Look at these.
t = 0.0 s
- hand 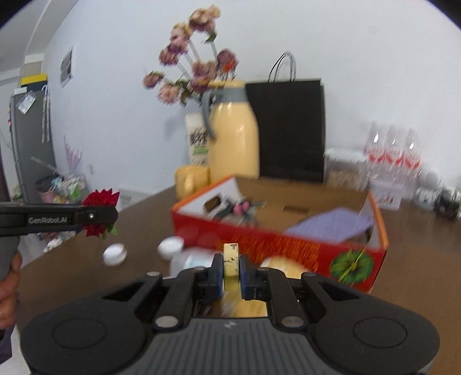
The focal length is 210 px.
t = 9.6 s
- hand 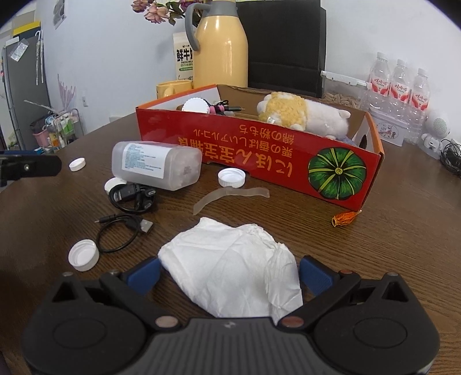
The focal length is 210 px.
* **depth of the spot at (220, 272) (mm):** 135
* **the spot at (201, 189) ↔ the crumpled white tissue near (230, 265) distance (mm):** 113
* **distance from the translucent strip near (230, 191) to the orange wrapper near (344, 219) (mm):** 119
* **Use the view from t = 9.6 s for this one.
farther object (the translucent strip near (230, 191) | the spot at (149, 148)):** translucent strip near (230, 191)
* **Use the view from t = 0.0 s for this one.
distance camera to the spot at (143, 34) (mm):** 778
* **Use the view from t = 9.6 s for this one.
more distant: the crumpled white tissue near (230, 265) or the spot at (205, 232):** spot at (205, 232)
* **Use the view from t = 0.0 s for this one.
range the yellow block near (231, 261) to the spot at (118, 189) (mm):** 1414
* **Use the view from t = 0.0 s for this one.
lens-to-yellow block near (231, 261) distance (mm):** 122
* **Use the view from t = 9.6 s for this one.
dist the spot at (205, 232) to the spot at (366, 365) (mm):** 142
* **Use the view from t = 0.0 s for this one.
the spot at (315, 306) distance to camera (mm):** 68
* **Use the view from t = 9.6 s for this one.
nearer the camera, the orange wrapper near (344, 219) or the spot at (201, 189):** orange wrapper near (344, 219)
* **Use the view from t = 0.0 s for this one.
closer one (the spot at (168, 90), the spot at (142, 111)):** spot at (168, 90)
